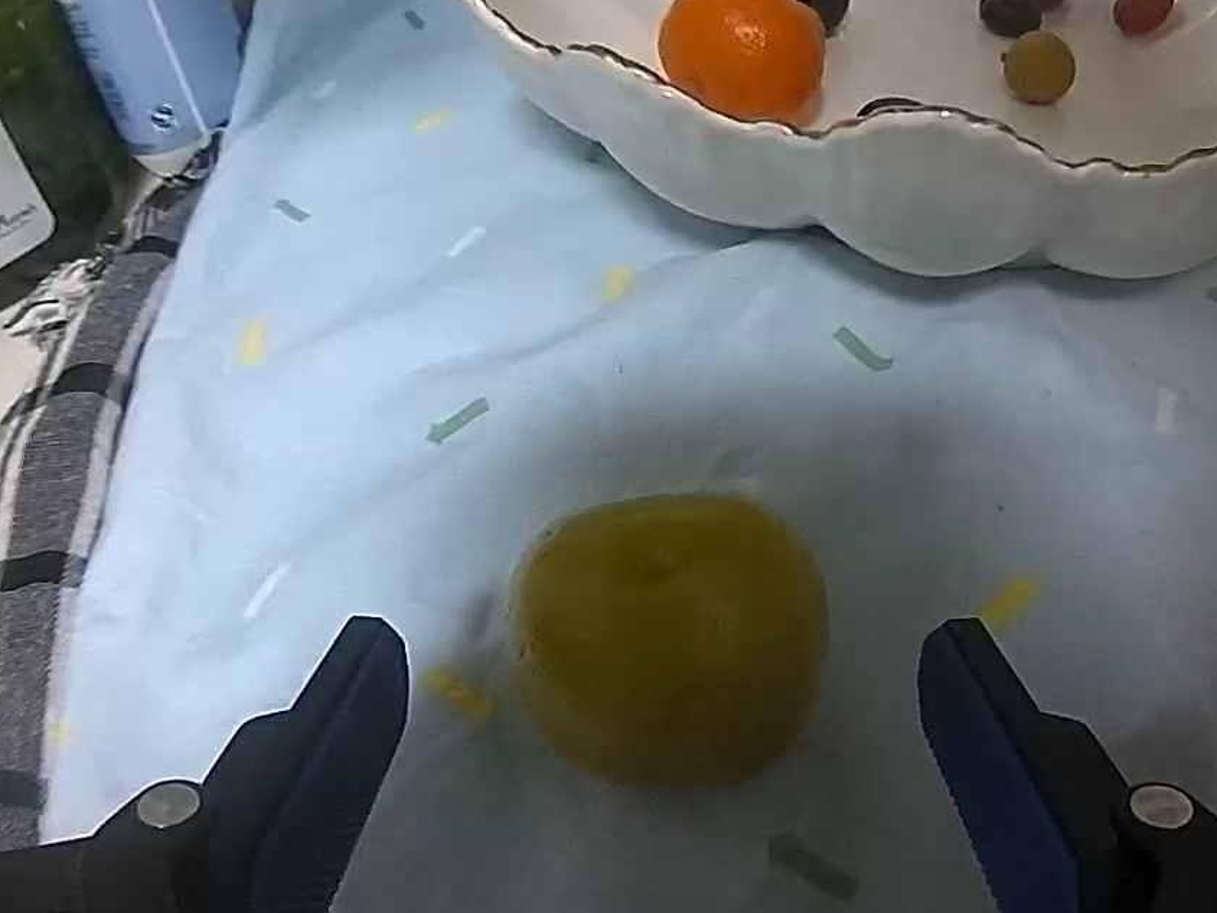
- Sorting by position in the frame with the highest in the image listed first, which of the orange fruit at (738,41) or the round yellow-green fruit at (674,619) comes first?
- The orange fruit
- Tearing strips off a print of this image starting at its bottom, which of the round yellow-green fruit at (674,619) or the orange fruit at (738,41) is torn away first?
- The round yellow-green fruit
